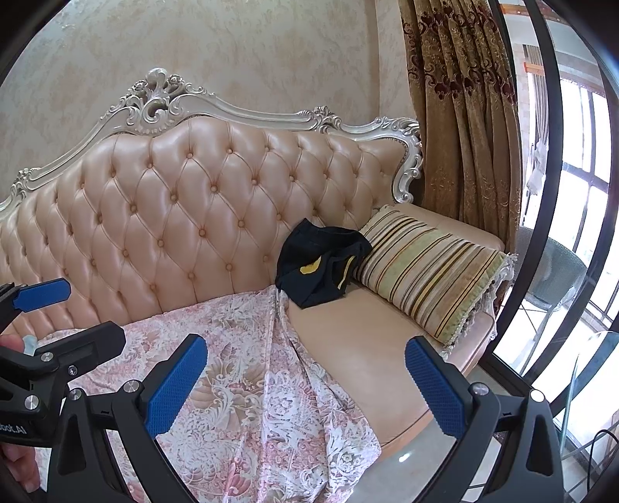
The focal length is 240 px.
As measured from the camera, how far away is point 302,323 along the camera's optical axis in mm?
607

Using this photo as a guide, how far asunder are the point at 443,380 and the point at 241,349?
1.634 feet

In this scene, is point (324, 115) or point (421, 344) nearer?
point (421, 344)

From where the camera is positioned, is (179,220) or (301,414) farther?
(179,220)

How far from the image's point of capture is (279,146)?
2.382 ft

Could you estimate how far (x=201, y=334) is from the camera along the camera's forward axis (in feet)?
1.786

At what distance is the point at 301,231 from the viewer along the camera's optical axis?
769mm

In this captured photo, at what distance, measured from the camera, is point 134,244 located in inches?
22.85

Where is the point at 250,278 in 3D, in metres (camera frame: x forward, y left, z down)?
(0.772, 0.182, 0.035)

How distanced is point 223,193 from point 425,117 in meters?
0.803

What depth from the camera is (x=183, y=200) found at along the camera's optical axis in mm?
614

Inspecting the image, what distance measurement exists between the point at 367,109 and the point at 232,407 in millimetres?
1273

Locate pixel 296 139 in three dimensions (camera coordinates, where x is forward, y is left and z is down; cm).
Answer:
(76.6, 3.3, -45.5)

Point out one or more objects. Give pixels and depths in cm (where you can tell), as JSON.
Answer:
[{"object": "beige leather seat cushion", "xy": [360, 348], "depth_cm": 51.0}, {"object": "brown patterned curtain", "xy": [460, 116], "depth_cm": 57.2}, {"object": "dark-framed window", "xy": [580, 194]}]

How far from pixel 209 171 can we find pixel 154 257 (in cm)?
31.0

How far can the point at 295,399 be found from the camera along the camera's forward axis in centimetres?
39.4

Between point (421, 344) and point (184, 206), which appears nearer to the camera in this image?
point (421, 344)

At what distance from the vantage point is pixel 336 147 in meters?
0.814
